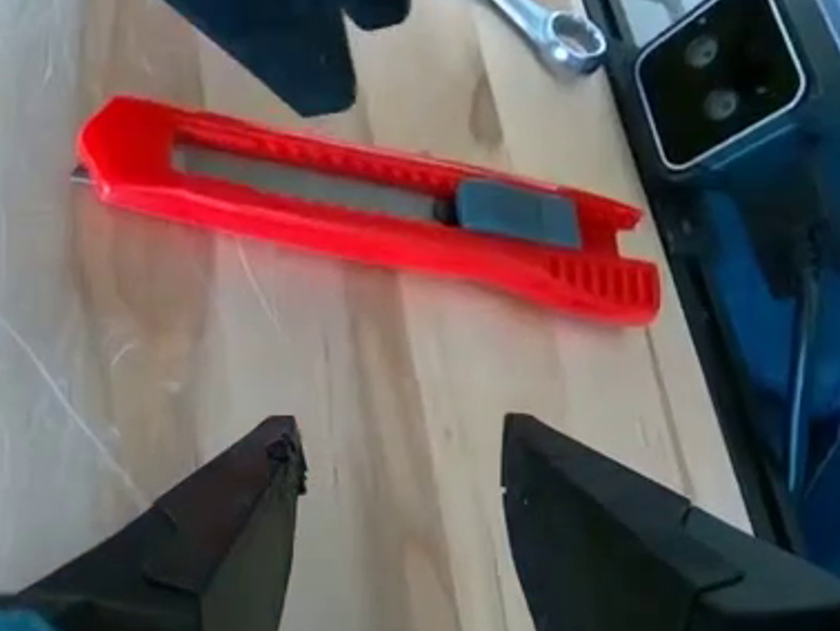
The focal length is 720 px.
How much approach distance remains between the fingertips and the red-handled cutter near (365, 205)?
In the gripper's forward direction, the gap from the tips to the red-handled cutter near (365, 205) measures 2.7 inches.
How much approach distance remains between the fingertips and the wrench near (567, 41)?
In the gripper's forward direction, the gap from the tips to the wrench near (567, 41) measures 5.9 inches.
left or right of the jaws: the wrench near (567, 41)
Compared with the jaws, the wrench near (567, 41) is off to the right.
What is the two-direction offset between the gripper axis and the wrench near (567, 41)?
Aligning the claw with the wrench near (567, 41) in gripper coordinates takes 2.4 inches right and 2.4 inches up.
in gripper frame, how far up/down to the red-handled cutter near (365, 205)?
In the gripper's own frame, the vertical correction needed to align with the red-handled cutter near (365, 205) is 1.0 inches up.
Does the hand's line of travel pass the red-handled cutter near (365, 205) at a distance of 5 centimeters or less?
Yep.
